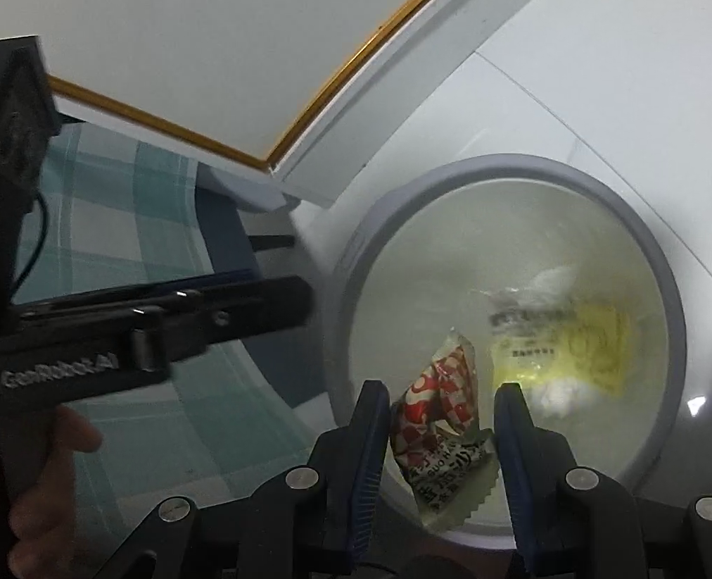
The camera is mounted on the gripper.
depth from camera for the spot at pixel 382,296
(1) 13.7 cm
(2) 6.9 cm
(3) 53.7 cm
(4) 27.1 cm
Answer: 4
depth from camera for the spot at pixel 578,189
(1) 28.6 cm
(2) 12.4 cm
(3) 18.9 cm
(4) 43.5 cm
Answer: 3
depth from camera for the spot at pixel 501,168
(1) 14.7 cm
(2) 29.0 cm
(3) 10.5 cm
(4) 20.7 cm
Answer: 4
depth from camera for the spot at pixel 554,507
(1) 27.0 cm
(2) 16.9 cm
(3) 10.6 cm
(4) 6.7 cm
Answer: 4
